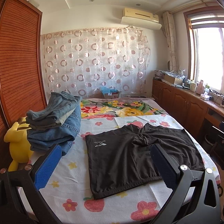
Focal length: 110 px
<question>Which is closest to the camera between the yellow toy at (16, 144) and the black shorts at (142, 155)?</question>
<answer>The black shorts, by the look of it.</answer>
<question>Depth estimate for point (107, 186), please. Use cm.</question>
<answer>The depth is 21 cm.</answer>
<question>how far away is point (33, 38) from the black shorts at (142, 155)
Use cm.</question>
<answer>Around 141 cm, point to point.</answer>
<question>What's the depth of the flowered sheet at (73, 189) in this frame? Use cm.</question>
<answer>Roughly 20 cm from the viewpoint.</answer>
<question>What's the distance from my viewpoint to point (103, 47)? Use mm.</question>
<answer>Depth: 1768 mm.</answer>
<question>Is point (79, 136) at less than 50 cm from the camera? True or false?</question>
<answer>true</answer>
